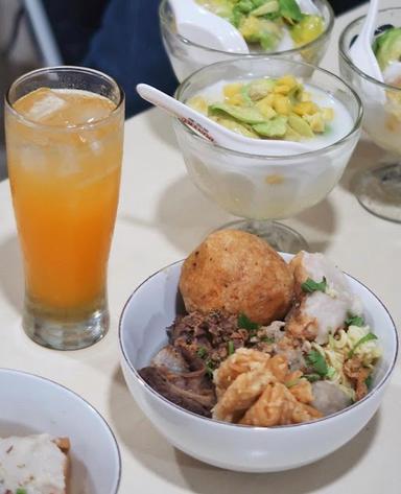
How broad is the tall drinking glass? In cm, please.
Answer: Just about 5.8cm.
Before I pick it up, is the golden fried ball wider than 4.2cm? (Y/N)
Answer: Y
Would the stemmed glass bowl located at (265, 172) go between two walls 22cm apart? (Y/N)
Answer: Y
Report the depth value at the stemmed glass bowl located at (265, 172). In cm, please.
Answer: It's 79.7cm away.
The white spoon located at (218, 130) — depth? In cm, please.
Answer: 80.3cm from the camera.
